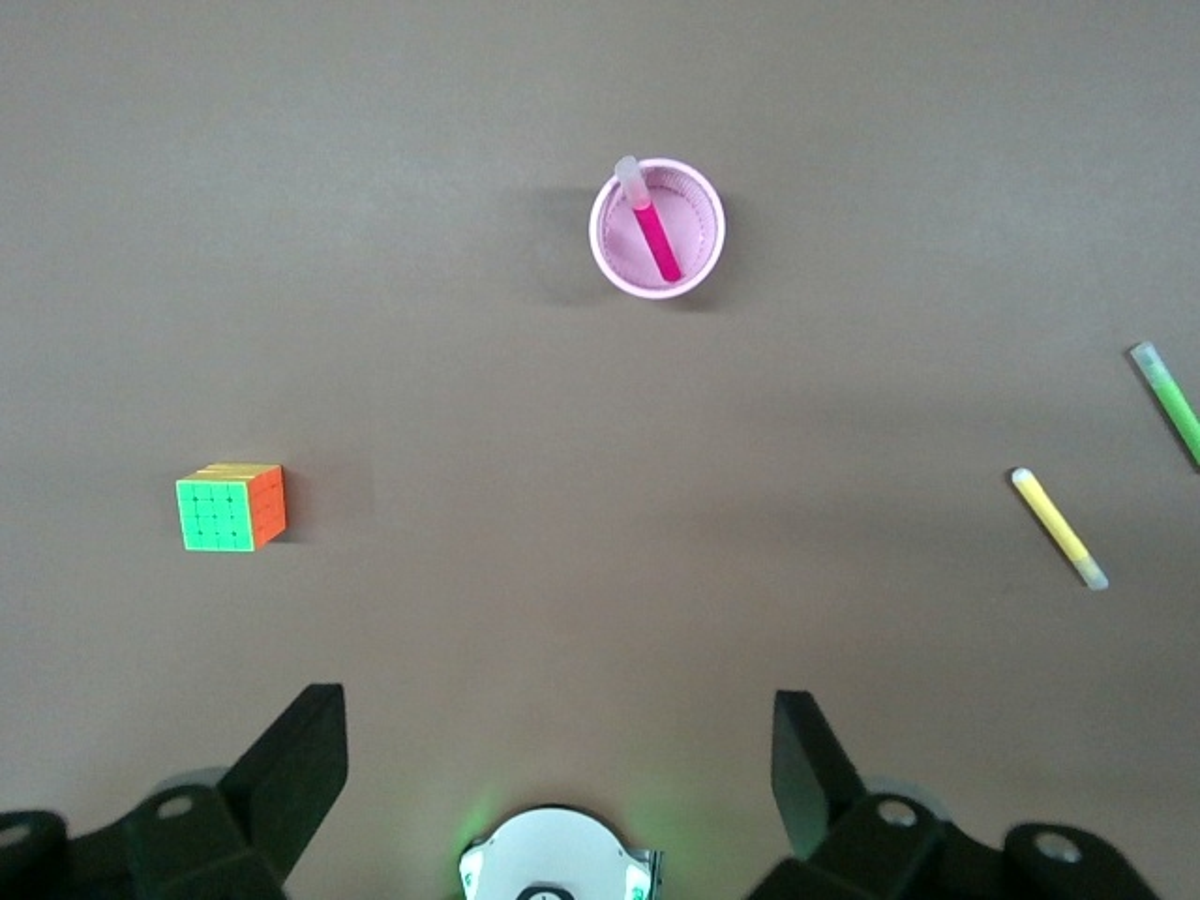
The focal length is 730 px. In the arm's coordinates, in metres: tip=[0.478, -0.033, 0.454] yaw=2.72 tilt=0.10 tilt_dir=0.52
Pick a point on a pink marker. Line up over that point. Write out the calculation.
Pink marker: pixel (634, 188)
Where the gripper would land: (626, 438)
Gap right in the picture ≈ 0.013 m
Gap up in the picture ≈ 0.182 m
Picture right, in the arm's axes = (cos(yaw), sin(yaw)) = (cos(2.72), sin(2.72)) = (-0.912, 0.409)
Picture up, in the arm's axes = (-sin(yaw), cos(yaw)) = (-0.409, -0.912)
Move = gap right × picture right + gap up × picture up = 0.013 × (-0.912, 0.409) + 0.182 × (-0.409, -0.912) = (-0.086, -0.161) m
Target = tip + move = (0.478, -0.033) + (-0.086, -0.161) = (0.392, -0.194) m
Length of the move = √((-0.086)² + (-0.161)²) = 0.183 m
Lined up already (within 0.02 m)? 0.183 ≥ 0.02, so no
